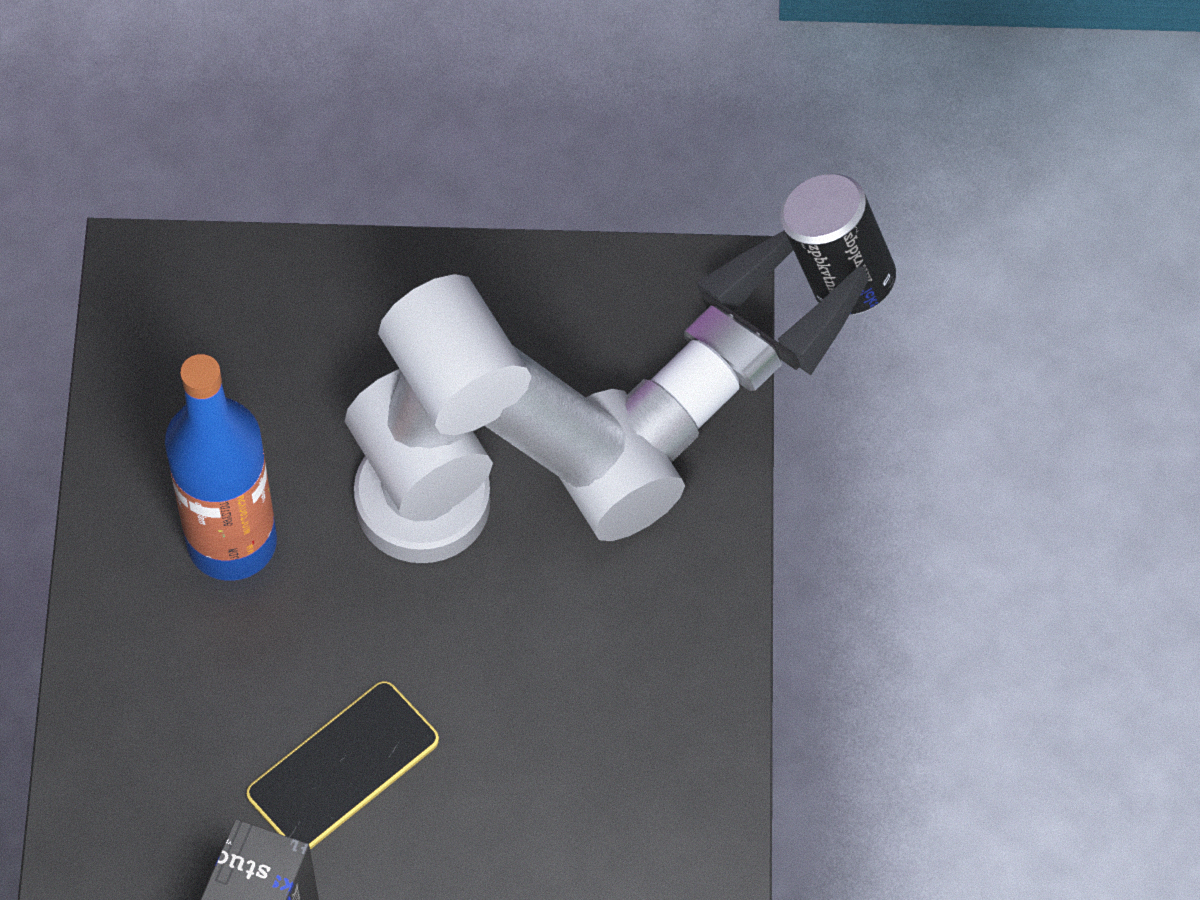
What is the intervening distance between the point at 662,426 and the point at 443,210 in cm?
105.5

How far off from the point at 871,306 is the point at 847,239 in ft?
0.299

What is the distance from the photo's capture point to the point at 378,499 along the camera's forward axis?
10.045 feet

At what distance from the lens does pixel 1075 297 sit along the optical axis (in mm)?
3998

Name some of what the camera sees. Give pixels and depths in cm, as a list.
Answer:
- phone (343, 765): 298.3 cm
- can (837, 238): 305.3 cm

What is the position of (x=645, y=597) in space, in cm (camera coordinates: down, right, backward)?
(12.3, 3.8, -306.2)

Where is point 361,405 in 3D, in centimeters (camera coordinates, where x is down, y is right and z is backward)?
(-3.6, -19.3, -297.7)

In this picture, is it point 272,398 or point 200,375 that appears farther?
point 272,398

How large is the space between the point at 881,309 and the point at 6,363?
0.947 m

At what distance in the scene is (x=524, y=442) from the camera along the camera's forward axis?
2957mm

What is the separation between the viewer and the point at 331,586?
10.052 feet

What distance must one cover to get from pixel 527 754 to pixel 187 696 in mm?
284

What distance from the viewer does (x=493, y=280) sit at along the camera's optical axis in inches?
125.87

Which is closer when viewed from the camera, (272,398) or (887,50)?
(272,398)

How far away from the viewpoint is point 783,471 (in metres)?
3.899

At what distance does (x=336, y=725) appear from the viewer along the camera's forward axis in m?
2.999

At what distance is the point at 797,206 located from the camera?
308.1cm

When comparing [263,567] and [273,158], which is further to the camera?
[273,158]
